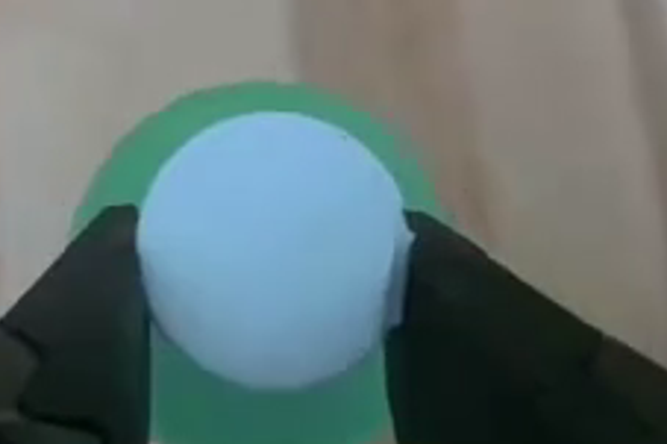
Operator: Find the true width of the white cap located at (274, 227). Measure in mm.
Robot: The width of the white cap located at (274, 227) is 26 mm.
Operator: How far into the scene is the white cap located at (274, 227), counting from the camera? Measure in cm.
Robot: The depth of the white cap located at (274, 227) is 9.2 cm.
